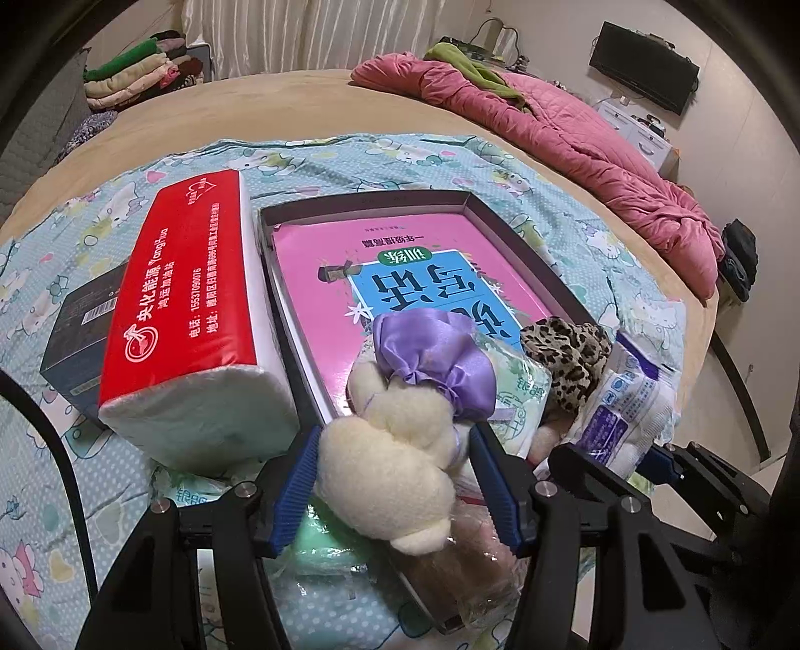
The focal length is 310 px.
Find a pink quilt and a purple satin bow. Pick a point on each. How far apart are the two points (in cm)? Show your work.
Pink quilt: at (575, 145), depth ≈ 52.9 cm
Purple satin bow: at (440, 360), depth ≈ 11.8 cm
Difference in the image plane ≈ 65.0 cm
Depth difference = 52.9 − 11.8 = 41.1 cm
Total distance = √(difference in the image plane² + depth difference²) = √(65.0² + 41.1²) = 76.9 cm
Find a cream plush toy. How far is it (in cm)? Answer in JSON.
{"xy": [395, 460], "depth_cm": 9.8}
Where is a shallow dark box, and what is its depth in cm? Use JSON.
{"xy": [365, 200], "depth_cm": 26.5}
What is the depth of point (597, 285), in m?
0.304
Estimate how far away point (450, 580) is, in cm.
9.8
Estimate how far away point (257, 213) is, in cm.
21.3
